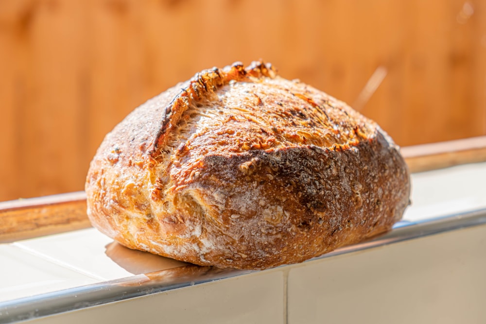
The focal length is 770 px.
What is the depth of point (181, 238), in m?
0.512
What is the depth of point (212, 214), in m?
0.501
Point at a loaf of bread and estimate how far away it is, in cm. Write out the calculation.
Position in the image: (246, 174)
Edge pixels: (88, 174), (406, 171)
Size in pixels = sqrt((406 - 88)^2 + (174 - 171)^2) = 318 px
Real size: about 22.0 cm
Distance = focal length * real size / size in pixels = 770 * 22.0 / 318 = 53.3 cm
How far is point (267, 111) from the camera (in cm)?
55.3
